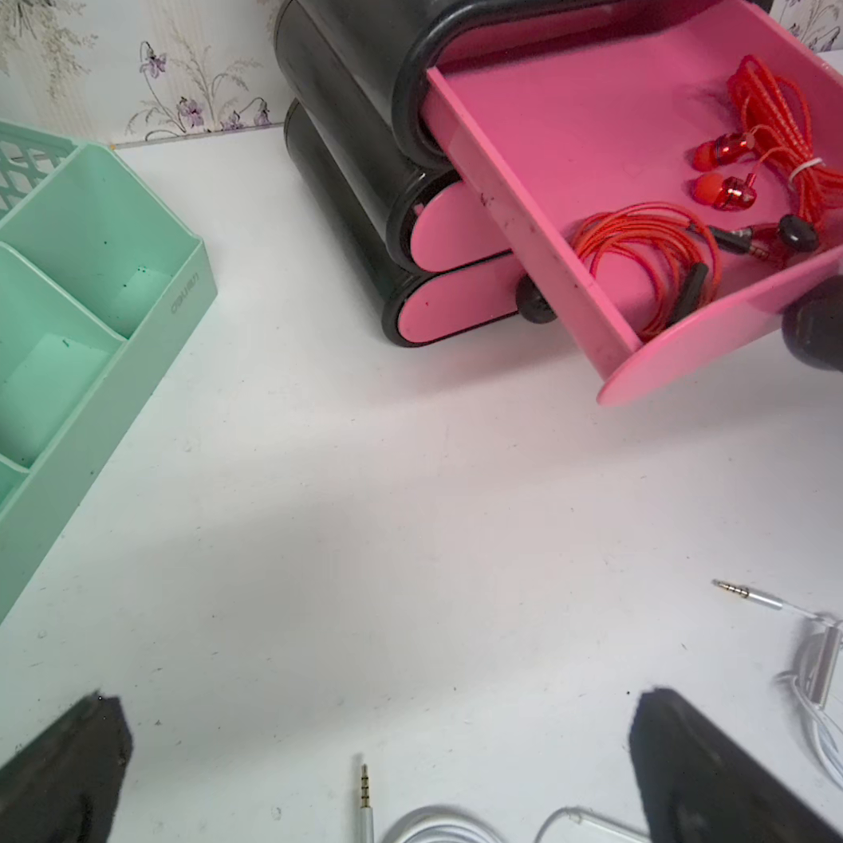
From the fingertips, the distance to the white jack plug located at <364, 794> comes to 15.9 cm.
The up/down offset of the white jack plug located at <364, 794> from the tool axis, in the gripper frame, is 14.4 cm down.
